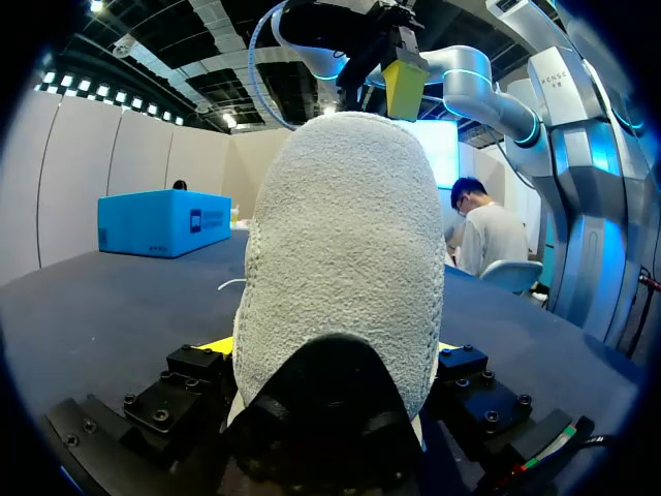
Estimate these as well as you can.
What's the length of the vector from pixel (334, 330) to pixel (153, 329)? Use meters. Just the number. 0.180
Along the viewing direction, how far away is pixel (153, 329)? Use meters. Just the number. 0.135
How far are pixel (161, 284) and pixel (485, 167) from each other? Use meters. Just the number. 3.105
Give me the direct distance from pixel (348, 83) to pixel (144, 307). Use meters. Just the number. 0.322
